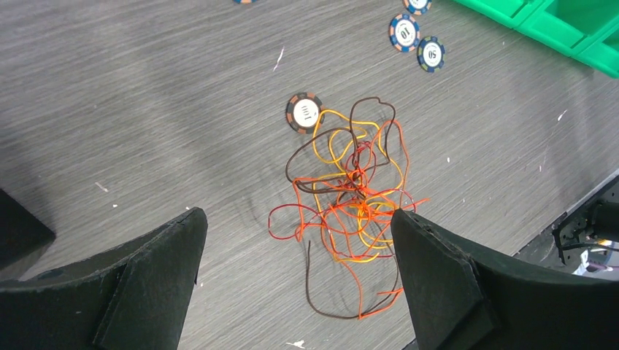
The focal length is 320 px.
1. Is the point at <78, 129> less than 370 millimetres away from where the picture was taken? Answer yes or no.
yes
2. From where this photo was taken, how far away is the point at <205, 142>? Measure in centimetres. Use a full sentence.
The camera sees the point at <205, 142> at a depth of 27.8 centimetres.
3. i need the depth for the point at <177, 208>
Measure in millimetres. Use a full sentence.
The camera is separated from the point at <177, 208> by 275 millimetres.
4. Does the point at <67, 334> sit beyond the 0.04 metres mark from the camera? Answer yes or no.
yes
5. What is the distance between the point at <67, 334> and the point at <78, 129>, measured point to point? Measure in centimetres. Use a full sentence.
Measured in 3D, the distance from the point at <67, 334> to the point at <78, 129> is 23.3 centimetres.
